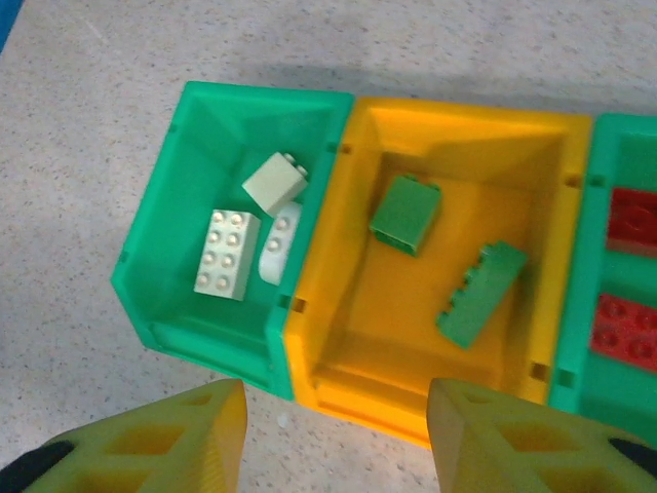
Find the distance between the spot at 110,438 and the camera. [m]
Along the camera's viewing axis, the spot at 110,438 is 0.065 meters out.
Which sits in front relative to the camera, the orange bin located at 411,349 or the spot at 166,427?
Comparing how far the orange bin located at 411,349 and the spot at 166,427 are from the camera, the nearer is the spot at 166,427.
